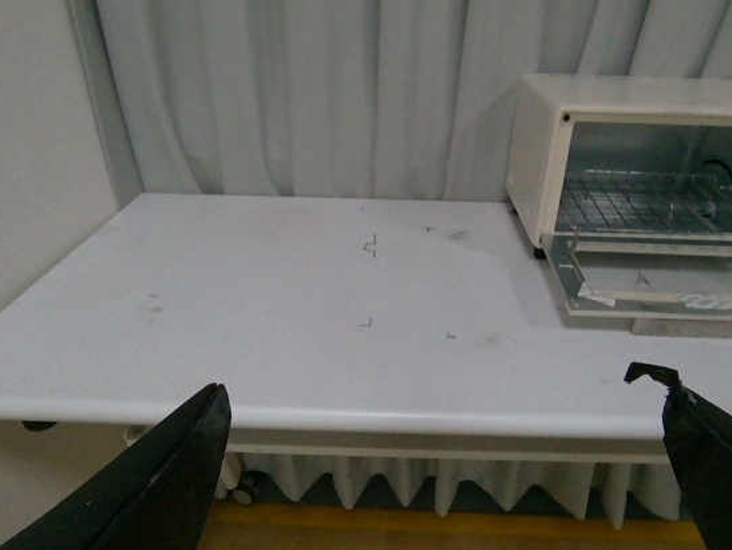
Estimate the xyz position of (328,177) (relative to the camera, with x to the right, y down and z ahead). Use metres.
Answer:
(-0.056, -0.149, 0.817)

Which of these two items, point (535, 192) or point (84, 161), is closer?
point (535, 192)

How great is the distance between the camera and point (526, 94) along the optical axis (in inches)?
26.87

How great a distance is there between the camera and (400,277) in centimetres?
63.9

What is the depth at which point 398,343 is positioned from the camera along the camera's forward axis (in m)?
0.525

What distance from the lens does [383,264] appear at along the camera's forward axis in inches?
26.58

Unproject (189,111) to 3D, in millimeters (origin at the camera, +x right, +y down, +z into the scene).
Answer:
(-258, -239, 790)

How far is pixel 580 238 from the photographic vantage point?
593mm

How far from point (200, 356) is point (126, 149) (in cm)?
45.0

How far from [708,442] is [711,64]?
788 millimetres

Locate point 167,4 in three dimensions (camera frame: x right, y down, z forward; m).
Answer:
(-0.262, -0.358, 0.713)

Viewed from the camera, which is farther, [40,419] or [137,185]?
[137,185]

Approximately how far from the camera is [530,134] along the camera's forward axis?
663mm

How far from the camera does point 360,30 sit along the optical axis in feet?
2.325

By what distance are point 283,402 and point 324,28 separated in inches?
19.81

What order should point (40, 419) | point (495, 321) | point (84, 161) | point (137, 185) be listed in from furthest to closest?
point (137, 185)
point (84, 161)
point (495, 321)
point (40, 419)

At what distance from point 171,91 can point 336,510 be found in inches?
29.68

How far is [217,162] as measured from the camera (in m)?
0.825

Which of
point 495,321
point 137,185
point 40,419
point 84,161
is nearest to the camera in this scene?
point 40,419

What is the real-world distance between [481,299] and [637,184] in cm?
34.4

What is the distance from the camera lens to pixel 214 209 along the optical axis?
832 millimetres

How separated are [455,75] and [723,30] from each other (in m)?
0.351

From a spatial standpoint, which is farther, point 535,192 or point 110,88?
point 110,88
